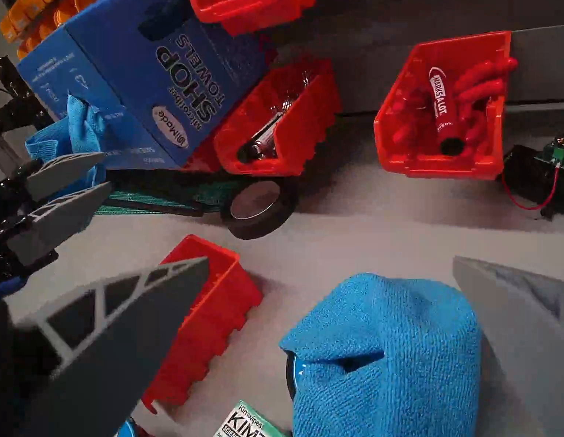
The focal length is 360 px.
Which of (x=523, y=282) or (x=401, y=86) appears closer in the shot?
(x=523, y=282)

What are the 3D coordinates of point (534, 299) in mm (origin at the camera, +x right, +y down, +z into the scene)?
(54, 19, 70)

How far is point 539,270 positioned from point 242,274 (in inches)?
11.36

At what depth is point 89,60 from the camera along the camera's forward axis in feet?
1.029

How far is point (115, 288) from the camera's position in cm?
8.4

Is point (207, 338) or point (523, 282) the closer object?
point (523, 282)

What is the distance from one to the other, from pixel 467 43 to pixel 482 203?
0.176m

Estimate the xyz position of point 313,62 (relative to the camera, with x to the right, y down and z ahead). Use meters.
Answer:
(0.037, -0.204, 0.447)

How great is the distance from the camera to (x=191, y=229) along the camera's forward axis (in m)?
0.595

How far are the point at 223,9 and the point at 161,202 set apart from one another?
0.466 m

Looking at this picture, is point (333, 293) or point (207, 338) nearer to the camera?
point (333, 293)

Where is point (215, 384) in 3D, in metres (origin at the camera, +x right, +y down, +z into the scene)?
(-0.068, 0.167, 0.373)

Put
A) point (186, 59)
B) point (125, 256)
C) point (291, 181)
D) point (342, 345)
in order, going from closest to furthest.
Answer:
1. point (342, 345)
2. point (186, 59)
3. point (291, 181)
4. point (125, 256)

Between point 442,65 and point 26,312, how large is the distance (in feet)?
2.530

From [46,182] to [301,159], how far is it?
0.259 meters

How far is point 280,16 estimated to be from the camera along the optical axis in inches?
11.57

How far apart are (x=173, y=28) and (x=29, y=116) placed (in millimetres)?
630

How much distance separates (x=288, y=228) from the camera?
491 mm

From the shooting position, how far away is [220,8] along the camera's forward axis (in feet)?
0.984

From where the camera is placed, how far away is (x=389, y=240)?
398mm

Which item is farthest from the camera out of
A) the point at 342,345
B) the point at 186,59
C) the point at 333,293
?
the point at 186,59

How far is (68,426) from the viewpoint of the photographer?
61 mm

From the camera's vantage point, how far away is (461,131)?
251 mm
